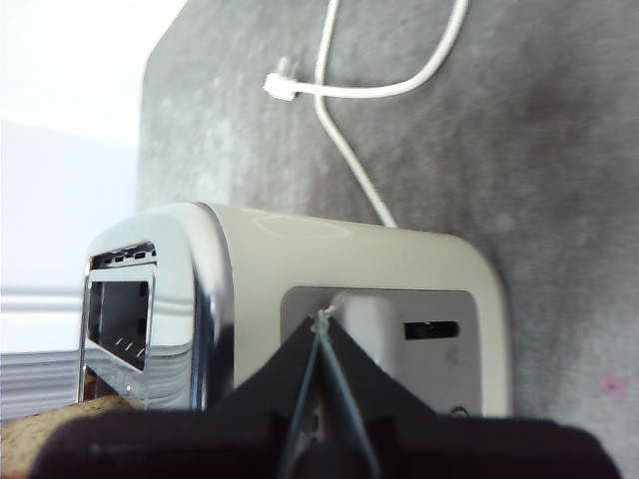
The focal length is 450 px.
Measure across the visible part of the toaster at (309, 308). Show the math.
Actual size ≈ 26.3 cm
Edge pixels: (82, 304), (505, 312)
Size in the image = sqrt((505 - 82)^2 + (312 - 304)^2) = 423 px
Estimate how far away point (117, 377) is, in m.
0.24
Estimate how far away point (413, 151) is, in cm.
33.1
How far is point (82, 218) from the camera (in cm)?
111.6
